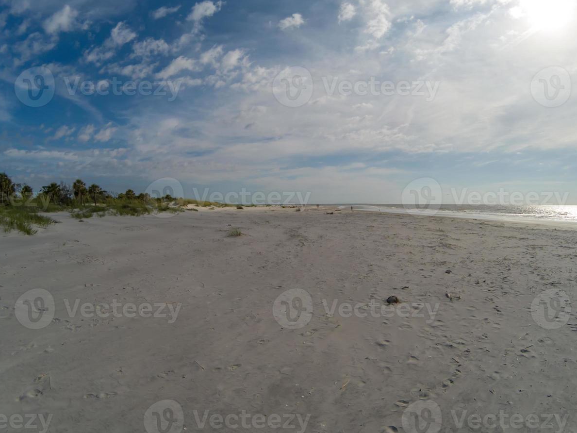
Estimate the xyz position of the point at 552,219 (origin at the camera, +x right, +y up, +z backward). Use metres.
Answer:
(19.55, -0.26, -23.58)

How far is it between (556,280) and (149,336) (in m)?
6.80

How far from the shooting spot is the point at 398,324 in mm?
4097

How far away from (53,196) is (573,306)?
31.8 metres

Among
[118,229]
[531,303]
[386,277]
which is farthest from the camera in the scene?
[118,229]

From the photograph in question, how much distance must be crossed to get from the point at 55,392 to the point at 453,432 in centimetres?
317

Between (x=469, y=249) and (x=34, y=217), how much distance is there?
13.2 m

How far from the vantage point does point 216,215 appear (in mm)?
19551

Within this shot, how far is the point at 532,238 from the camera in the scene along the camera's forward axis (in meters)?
11.0

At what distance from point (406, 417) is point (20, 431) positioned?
2844 millimetres

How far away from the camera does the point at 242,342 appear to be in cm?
361

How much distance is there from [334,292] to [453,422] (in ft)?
9.34

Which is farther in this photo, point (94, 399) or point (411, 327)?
point (411, 327)

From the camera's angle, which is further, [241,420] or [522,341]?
[522,341]

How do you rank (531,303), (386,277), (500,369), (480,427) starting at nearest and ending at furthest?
(480,427), (500,369), (531,303), (386,277)

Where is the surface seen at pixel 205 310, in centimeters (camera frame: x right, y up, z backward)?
(-118, -133, -447)

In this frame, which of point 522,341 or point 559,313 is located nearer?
point 522,341

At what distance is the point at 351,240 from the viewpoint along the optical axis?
406 inches

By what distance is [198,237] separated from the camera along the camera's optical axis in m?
9.81

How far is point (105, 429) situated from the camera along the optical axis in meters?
2.29

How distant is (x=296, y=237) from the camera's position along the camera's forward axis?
10650mm

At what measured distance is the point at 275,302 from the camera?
15.8 feet

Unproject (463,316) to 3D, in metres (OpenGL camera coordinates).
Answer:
(2.37, -1.35, -4.31)
